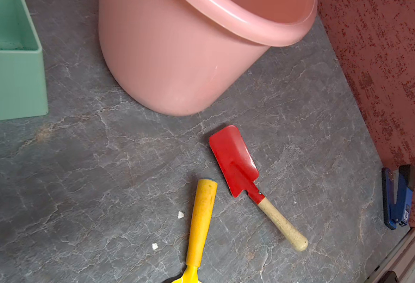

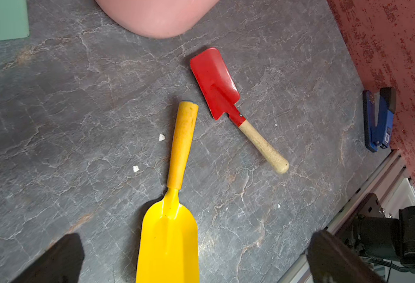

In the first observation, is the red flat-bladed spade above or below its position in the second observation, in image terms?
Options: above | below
below
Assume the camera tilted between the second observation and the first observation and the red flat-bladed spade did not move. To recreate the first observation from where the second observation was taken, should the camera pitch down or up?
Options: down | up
up
